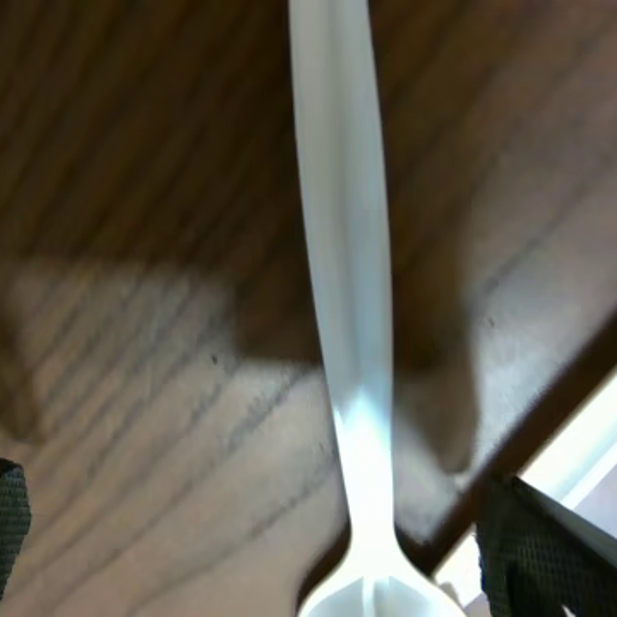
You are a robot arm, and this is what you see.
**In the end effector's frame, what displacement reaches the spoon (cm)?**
Estimate: 2.6 centimeters to the right, 2.5 centimeters down and 0.6 centimeters forward.

